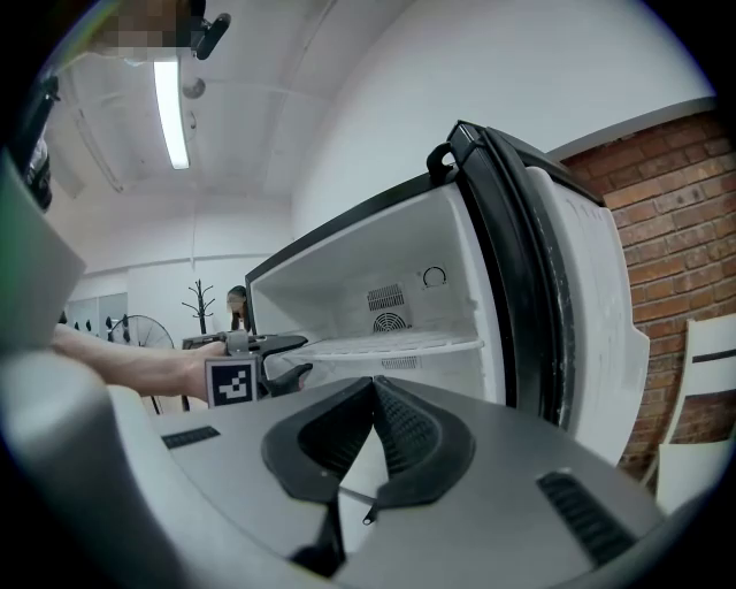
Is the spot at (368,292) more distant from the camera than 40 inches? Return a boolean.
False
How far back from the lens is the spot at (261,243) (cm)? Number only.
222
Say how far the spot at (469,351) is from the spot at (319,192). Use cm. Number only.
180
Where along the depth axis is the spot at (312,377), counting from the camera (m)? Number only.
0.38
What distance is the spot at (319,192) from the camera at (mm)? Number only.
1537
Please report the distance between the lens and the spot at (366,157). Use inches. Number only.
36
